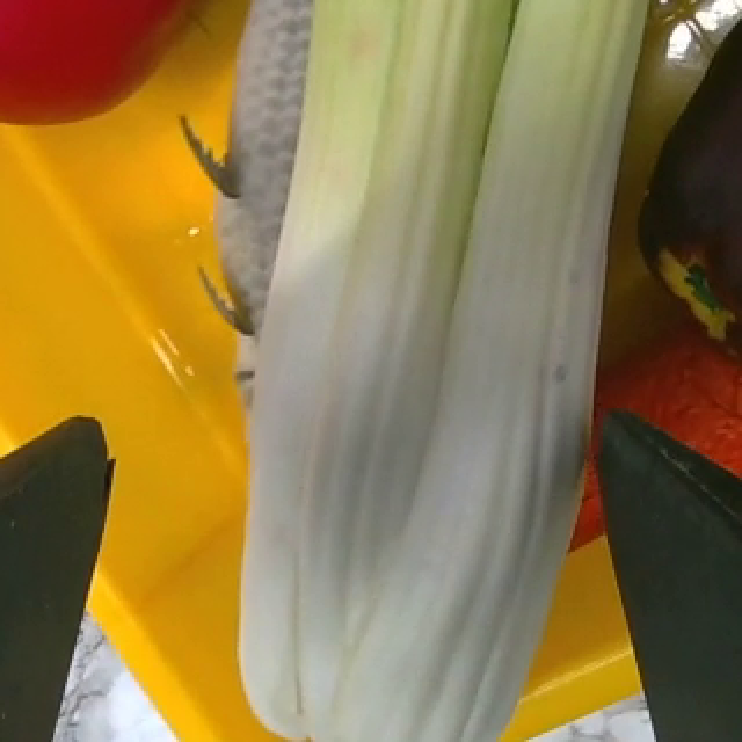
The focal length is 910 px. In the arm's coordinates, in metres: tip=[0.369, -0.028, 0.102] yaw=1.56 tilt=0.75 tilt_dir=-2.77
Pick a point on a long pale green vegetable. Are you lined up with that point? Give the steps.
Long pale green vegetable: pixel (434, 300)
Spot straight below the gripper: (349, 436)
Error right in the image ≈ 0.014 m
Error up in the image ≈ 0.022 m
Image right, in the arm's axes = (cos(yaw), sin(yaw)) = (cos(1.56), sin(1.56)) = (0.011, 1.000)
Image up, in the arm's axes = (-sin(yaw), cos(yaw)) = (-1.000, 0.011)
Move = error right * image right + error up * image up = 0.014 * (0.011, 1.000) + 0.022 * (-1.000, 0.011) = (-0.022, 0.014) m
Target = tip + move = (0.369, -0.028) + (-0.022, 0.014) = (0.347, -0.014) m
Length of the move = sqrt((-0.022)^2 + 0.014^2) = 0.026 m
Lined up (within 0.02 m)? 0.026 >= 0.02, so no
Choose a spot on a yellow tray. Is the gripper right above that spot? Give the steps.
Yellow tray: pixel (26, 253)
Spot straight below the gripper: (349, 436)
Error right in the image ≈ -0.109 m
Error up in the image ≈ 0.020 m
Image right, in the arm's axes = (cos(yaw), sin(yaw)) = (cos(1.56), sin(1.56)) = (0.011, 1.000)
Image up, in the arm's axes = (-sin(yaw), cos(yaw)) = (-1.000, 0.011)
Move = error right * image right + error up * image up = -0.109 * (0.011, 1.000) + 0.020 * (-1.000, 0.011) = (-0.021, -0.109) m
Target = tip + move = (0.369, -0.028) + (-0.021, -0.109) = (0.348, -0.137) m
Length of the move = sqrt((-0.021)^2 + (-0.109)^2) = 0.111 m
Lined up (within 0.02 m)? 0.111 >= 0.02, so no
